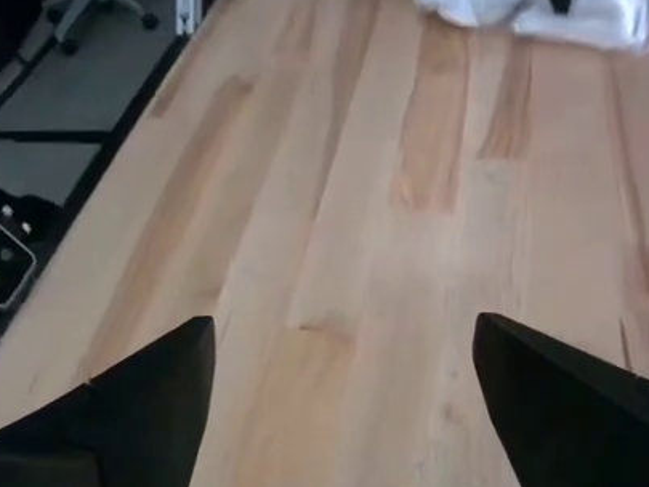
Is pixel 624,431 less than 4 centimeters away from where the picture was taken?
Nope.
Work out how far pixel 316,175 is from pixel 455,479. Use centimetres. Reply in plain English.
About 21.4 centimeters.
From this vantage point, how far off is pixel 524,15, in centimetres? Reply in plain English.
Estimated at 42.2 centimeters.
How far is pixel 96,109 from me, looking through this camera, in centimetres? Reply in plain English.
201.9 centimeters or so.
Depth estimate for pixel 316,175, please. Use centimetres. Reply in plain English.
I'd estimate 36.8 centimeters.
